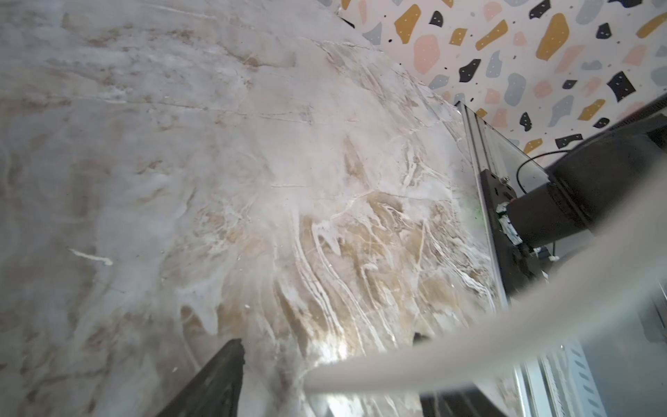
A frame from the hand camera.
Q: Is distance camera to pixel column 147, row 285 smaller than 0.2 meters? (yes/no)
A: yes
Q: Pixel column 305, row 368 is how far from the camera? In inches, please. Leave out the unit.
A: 5.2
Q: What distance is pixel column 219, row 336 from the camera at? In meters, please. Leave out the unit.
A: 0.121
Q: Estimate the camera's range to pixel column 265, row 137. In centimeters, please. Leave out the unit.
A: 20.0
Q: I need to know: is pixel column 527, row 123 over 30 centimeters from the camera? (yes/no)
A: yes
